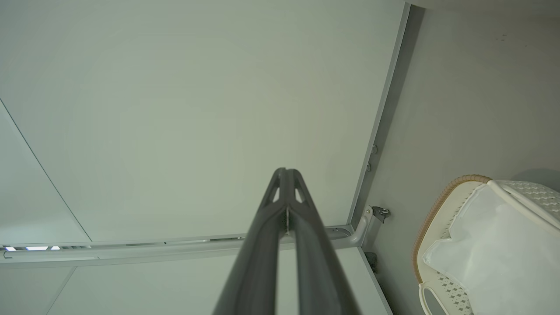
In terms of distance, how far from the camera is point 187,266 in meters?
0.804

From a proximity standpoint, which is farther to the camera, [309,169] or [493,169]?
[309,169]

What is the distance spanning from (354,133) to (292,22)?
0.412 metres

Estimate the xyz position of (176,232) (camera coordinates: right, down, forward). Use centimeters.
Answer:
(-43.9, 32.5, 90.5)

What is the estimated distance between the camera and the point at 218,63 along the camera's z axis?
60.8 cm

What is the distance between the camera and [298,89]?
0.669 m

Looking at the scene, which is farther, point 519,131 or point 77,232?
point 77,232

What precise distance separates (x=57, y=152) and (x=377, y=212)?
43.66 inches

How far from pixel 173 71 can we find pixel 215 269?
2.289 ft

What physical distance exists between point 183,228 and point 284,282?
1.523 feet

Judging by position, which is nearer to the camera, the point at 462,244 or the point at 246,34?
the point at 462,244

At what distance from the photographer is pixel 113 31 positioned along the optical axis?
52.2cm

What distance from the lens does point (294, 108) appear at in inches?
27.54

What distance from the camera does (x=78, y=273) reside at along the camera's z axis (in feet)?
2.450

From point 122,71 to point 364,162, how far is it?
844mm

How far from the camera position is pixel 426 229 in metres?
0.446

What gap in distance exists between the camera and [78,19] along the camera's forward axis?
49.7 centimetres

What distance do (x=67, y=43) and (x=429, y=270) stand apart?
102.9 centimetres

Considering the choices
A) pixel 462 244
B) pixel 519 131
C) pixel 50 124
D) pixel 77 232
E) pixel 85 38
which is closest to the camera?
pixel 519 131

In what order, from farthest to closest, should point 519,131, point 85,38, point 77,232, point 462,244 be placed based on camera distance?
point 77,232 → point 85,38 → point 462,244 → point 519,131

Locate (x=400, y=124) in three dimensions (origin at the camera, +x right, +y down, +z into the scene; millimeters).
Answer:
(414, -108, 735)

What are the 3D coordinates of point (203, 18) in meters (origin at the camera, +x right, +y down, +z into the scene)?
(-0.198, -0.359, 0.550)

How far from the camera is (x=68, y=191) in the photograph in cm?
73.2
